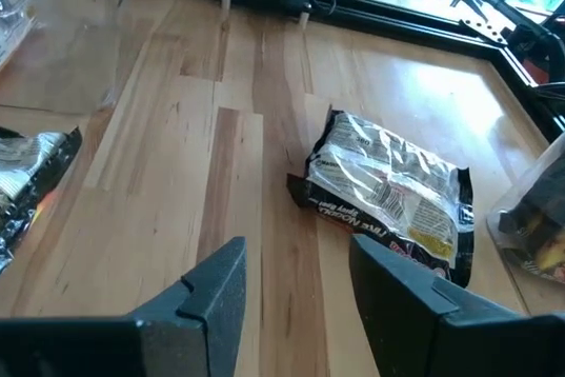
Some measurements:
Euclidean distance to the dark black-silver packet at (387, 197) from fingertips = 0.16 m
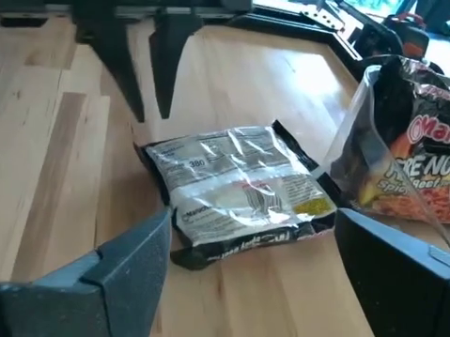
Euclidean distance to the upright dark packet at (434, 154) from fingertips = 0.22 m
